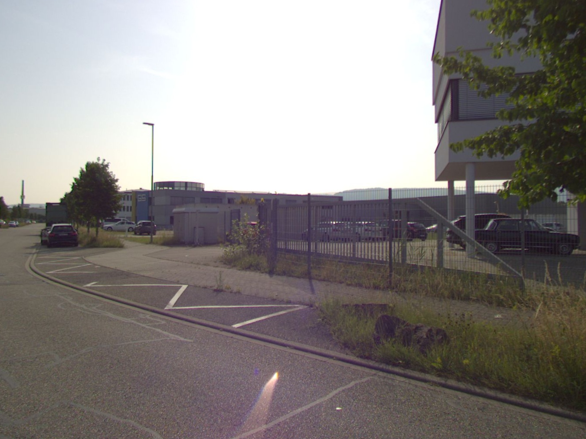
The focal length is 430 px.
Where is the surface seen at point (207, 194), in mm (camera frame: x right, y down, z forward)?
(-15744, -4423, 78657)

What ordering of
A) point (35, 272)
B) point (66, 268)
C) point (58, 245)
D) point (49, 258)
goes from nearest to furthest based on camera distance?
point (35, 272), point (66, 268), point (49, 258), point (58, 245)

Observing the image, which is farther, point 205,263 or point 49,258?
point 49,258

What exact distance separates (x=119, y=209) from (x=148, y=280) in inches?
757

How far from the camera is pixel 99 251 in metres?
23.9

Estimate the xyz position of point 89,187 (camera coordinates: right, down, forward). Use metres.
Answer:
(-13.10, -1.97, 26.96)

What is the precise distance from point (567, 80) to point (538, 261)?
12561 mm

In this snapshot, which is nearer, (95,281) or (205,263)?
(95,281)

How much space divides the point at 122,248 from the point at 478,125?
19366mm

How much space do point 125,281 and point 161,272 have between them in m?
1.81

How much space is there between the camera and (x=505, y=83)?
4575 mm

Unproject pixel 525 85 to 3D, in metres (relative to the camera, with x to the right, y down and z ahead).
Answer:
(2.37, -1.34, 4.55)

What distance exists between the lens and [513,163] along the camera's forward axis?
53.2 feet

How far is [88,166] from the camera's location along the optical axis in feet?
111

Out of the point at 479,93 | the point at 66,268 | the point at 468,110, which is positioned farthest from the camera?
the point at 468,110

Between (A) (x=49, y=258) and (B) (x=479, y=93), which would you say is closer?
(B) (x=479, y=93)

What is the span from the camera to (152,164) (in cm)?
2899

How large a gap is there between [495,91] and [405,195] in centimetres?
474

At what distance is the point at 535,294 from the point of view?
26.8ft

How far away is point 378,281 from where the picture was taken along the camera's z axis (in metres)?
9.57

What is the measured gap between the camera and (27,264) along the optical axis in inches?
675

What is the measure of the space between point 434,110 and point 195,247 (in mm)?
15054

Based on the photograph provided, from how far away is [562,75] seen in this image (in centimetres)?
454
